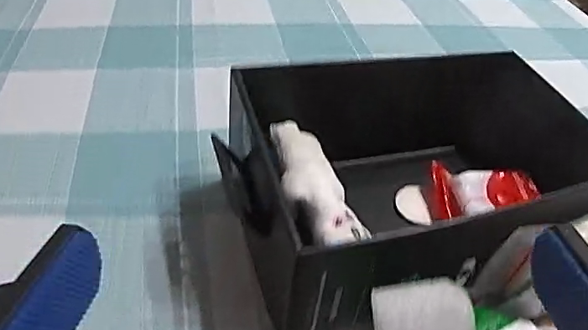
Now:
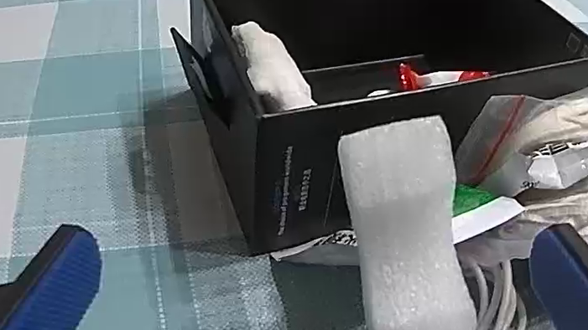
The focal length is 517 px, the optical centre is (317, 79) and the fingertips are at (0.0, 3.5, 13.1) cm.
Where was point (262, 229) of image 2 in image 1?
out of view
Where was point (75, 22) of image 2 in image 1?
[112, 93]
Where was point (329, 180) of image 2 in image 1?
[358, 295]
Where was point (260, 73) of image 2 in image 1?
[296, 178]
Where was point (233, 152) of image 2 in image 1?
[269, 258]
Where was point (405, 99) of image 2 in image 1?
[435, 233]
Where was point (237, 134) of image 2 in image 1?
[274, 244]
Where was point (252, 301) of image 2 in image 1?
out of view
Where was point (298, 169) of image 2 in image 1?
[330, 289]
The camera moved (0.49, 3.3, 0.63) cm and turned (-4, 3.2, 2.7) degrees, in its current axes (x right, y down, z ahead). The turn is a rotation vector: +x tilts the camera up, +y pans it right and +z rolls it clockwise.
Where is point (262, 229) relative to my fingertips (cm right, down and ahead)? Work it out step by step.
Same point in image 1: out of view, so can't triangulate
Depth: about 18.9 cm
Right of the camera: about -2.1 cm
Down from the camera: about 5.7 cm
Offset = (right, down, depth) - fingertips = (-2.1, 5.7, 18.9) - (0.0, 3.5, 13.1) = (-2.1, 2.2, 5.8) cm
Between the fingers? no
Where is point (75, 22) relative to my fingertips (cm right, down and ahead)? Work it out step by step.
Same point in image 1: (112, 93)
Lens distortion: too large to triangulate
Depth: about 32.6 cm
Right of the camera: about -16.6 cm
Down from the camera: about -3.9 cm
Offset = (right, down, depth) - fingertips = (-16.6, -3.9, 32.6) - (0.0, 3.5, 13.1) = (-16.6, -7.4, 19.5) cm
Between the fingers? no
